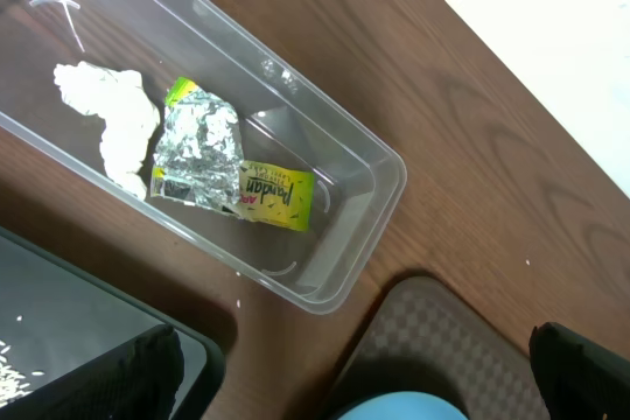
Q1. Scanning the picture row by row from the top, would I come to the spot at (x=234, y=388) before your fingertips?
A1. No.

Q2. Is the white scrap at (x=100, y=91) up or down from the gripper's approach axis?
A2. Up.

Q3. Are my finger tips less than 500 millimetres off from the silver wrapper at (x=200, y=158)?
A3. Yes.

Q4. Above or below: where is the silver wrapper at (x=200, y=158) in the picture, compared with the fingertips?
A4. Above.

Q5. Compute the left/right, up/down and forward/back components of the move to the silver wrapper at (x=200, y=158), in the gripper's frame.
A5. Left 121 millimetres, down 21 millimetres and forward 215 millimetres.

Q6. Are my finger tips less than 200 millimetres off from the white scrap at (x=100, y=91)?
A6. No.

